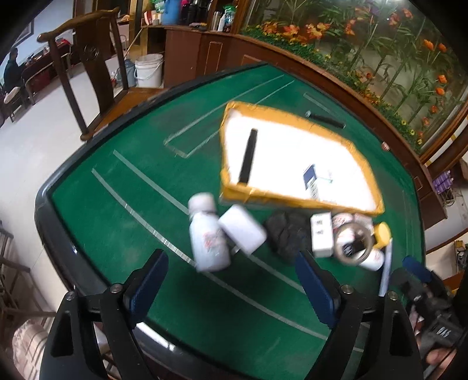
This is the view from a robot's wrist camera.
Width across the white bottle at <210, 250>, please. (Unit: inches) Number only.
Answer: 1.3
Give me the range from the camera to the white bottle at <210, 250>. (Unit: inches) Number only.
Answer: 6.5
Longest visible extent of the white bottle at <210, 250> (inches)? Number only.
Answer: 3.3
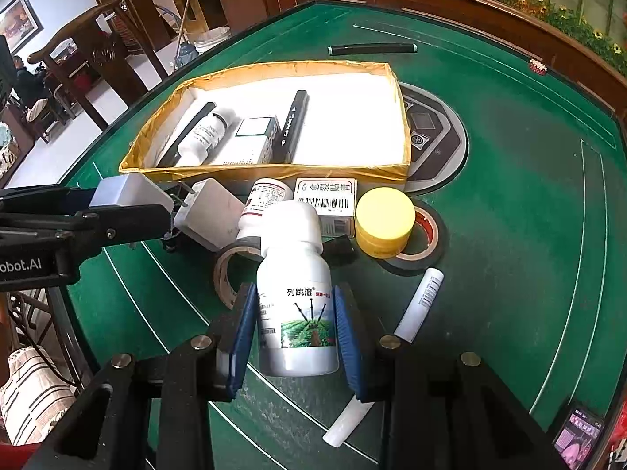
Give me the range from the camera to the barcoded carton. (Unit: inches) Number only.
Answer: 7.7
